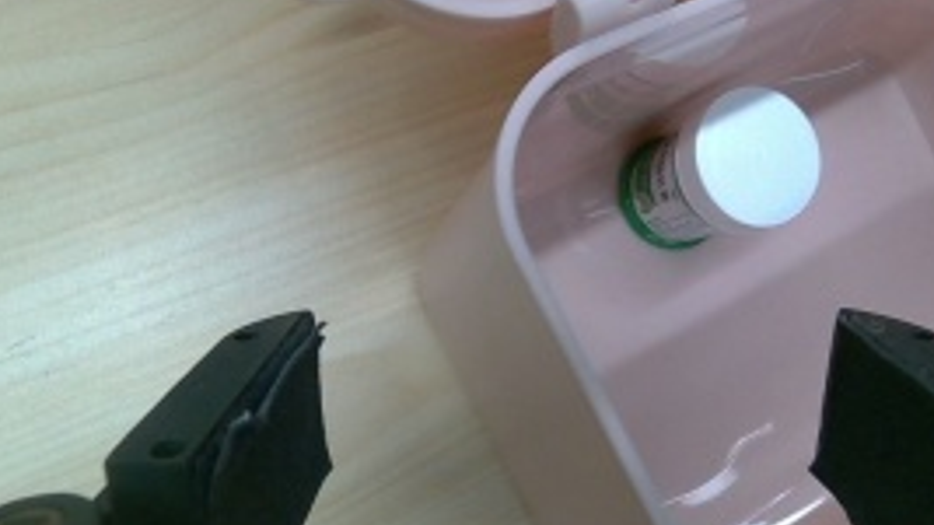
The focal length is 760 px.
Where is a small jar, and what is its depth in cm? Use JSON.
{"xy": [722, 180], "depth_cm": 20.7}
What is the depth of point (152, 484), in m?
0.07
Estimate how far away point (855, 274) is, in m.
0.28
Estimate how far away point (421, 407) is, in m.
0.24
